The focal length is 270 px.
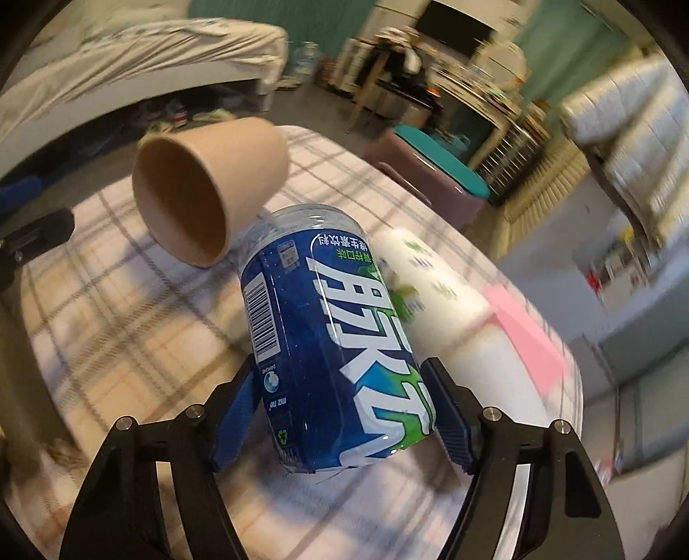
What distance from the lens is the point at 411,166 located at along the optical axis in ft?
1.894

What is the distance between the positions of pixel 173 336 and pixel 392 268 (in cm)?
13.6

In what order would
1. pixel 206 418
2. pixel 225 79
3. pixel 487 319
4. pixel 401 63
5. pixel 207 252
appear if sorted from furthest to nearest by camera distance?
pixel 401 63 → pixel 225 79 → pixel 207 252 → pixel 487 319 → pixel 206 418

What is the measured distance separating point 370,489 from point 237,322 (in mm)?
128

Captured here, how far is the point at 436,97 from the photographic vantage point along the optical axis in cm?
127.7

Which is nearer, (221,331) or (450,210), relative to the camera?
(221,331)

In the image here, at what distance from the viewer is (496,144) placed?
5.246 feet

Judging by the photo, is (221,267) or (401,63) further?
(401,63)

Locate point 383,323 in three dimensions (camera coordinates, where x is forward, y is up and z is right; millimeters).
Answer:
(96, -13, 14)

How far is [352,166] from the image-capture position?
29.9 centimetres

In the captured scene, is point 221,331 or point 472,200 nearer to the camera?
point 221,331

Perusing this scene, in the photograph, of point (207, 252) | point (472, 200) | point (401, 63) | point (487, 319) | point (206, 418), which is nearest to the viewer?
point (206, 418)

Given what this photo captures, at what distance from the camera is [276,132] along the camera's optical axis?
16.2 cm

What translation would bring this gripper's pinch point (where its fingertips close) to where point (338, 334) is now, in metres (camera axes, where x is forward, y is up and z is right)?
(-0.044, 0.022, -0.003)

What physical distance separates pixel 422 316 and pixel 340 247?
63 millimetres

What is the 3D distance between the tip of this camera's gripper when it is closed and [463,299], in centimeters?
7.2

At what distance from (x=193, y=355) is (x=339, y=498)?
115 millimetres

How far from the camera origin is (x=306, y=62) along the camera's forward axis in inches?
73.12

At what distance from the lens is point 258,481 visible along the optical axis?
0.346ft

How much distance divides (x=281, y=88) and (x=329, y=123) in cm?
72.8

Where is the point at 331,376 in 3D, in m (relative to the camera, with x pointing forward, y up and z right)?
(0.079, -0.027, -0.004)

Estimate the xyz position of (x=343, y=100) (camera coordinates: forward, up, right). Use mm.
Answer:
(2099, 1832, -6)

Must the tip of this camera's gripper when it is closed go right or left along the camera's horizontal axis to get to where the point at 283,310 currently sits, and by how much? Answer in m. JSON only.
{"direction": "left", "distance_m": 0.023}

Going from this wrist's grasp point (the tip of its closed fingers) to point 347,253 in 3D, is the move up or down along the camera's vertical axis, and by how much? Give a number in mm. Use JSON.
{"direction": "up", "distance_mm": 51}

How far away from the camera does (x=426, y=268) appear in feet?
0.491

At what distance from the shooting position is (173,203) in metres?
0.159

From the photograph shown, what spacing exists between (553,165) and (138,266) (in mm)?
2104
